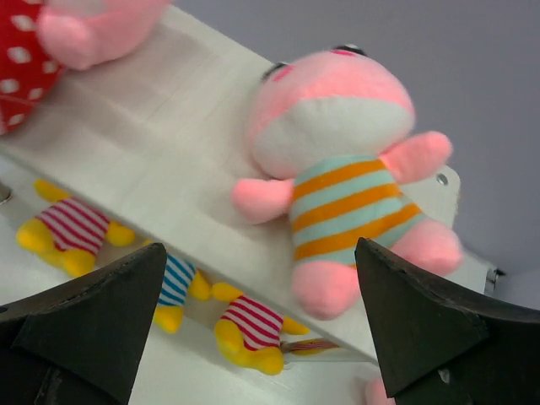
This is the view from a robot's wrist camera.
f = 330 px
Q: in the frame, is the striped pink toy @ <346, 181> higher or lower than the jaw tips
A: Higher.
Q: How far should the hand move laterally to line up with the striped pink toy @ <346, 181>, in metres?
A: 0.050 m to the right.
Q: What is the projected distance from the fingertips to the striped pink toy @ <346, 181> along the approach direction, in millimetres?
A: 56 mm.
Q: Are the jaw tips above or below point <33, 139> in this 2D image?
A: Below.
